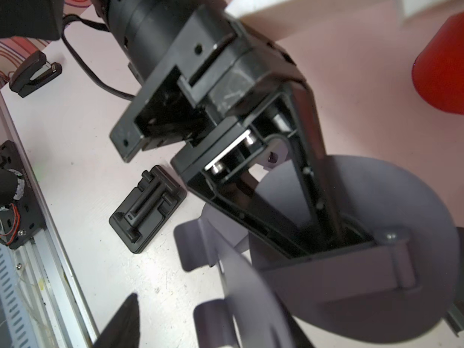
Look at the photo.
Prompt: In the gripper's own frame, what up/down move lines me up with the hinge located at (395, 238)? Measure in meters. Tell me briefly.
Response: Shift 0.022 m up.

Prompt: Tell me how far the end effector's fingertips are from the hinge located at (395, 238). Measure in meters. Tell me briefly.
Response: About 0.075 m straight-line.

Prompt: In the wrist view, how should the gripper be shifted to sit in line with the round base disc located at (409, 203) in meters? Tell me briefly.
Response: Approximately 0.082 m to the right and 0.029 m up.

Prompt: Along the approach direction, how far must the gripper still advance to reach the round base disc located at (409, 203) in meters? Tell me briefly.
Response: I'd say 0.022 m.

